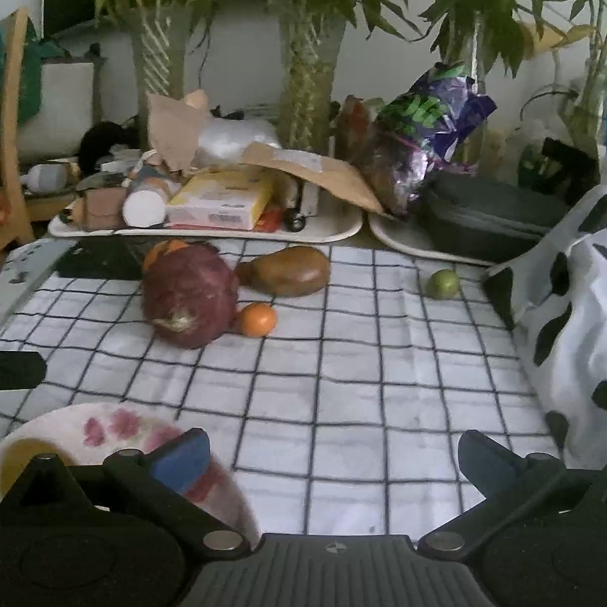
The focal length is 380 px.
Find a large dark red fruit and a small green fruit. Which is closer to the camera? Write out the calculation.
Large dark red fruit: pixel (189, 288), depth ≈ 24.7 cm
Small green fruit: pixel (442, 286), depth ≈ 34.9 cm
Compare the depths: 24.7 < 34.9
Closer to the camera: large dark red fruit
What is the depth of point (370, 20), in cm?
34.4
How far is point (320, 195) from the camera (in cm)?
48.1
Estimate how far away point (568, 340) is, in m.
0.269
